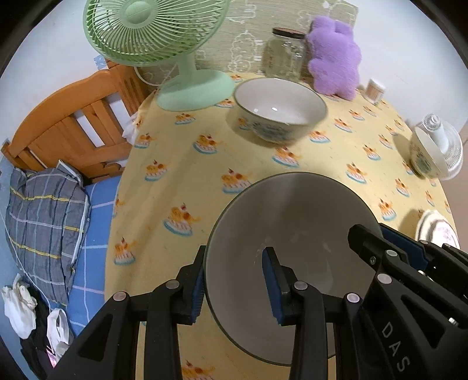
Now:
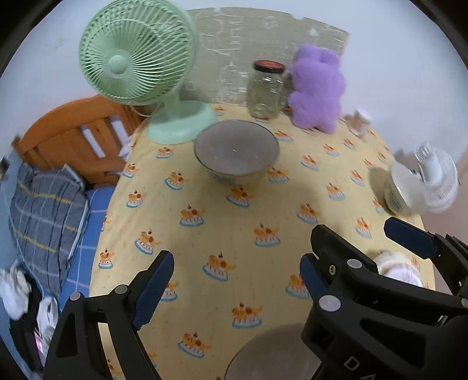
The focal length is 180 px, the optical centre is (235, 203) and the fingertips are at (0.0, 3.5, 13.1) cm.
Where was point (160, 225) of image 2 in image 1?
[196, 197]
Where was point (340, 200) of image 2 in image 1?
[377, 160]
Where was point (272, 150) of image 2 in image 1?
[318, 106]
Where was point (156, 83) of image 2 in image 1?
[181, 33]
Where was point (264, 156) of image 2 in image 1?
[312, 111]
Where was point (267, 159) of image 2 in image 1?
[317, 114]
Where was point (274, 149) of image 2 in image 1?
[319, 105]
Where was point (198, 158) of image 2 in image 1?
[245, 109]
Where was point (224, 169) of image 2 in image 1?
[277, 119]
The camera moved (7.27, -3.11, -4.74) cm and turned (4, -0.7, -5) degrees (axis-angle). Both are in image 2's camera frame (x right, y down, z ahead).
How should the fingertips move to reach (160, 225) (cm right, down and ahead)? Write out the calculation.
Match in image 1: (196, 197)
Lens distortion: too large to triangulate
Depth by eye: about 26.1 cm
Right of the camera: about -11.6 cm
Down from the camera: about 3.4 cm
From the fingertips = (right, down, depth) - fingertips = (-11.6, 3.4, 26.1) - (0.0, 3.5, 13.1) = (-11.6, -0.1, 13.0) cm
Would the fingertips close on that exact spot? no
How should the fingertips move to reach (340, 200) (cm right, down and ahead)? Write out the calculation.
Match in image 1: (377, 160)
Lens distortion: too large to triangulate
Depth by eye: about 29.2 cm
Right of the camera: about 19.2 cm
Down from the camera: about -0.7 cm
From the fingertips = (right, down, depth) - fingertips = (19.2, -0.7, 29.2) - (0.0, 3.5, 13.1) = (19.2, -4.2, 16.1) cm
Would the fingertips close on that exact spot? no
